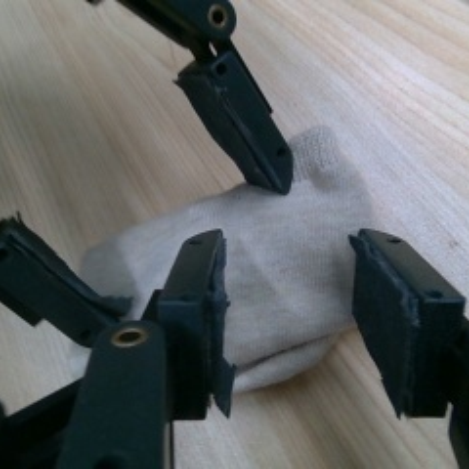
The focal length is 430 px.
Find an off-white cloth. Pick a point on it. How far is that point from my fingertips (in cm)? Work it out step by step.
Where the fingertips would meet: at (286, 259), depth ≈ 11.2 cm
Off-white cloth: at (290, 268), depth ≈ 10.1 cm
Ahead = object depth − fingertip depth = 10.1 − 11.2 = -1.1 cm
Right of the fingertips ≈ 0.0 cm
Down from the fingertips ≈ 0.2 cm
Total distance = √(ahead² + right² + down²) = √((-1.1)² + 0.0² + 0.2²) = 1.1 cm
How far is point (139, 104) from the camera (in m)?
0.186
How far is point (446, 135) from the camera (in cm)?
15.1
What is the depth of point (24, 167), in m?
0.183
